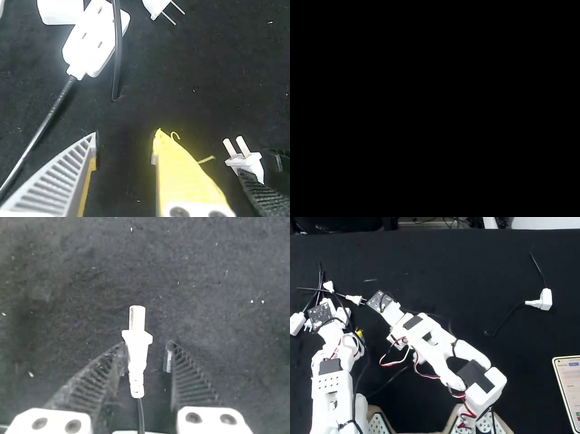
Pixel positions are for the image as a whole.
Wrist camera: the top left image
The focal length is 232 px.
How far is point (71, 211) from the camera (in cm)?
7.9
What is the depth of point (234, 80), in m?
0.186
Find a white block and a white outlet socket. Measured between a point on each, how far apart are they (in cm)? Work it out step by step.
White block: at (59, 3), depth ~ 15.1 cm
White outlet socket: at (95, 37), depth ~ 15.0 cm
Gap in the image plane ~ 3.2 cm
Depth gap = 15.1 - 15.0 = 0.1 cm
Straight-line distance = sqrt(gap in the image plane**2 + depth gap**2) = sqrt(3.2**2 + 0.1**2) = 3.2 cm
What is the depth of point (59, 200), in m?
0.078
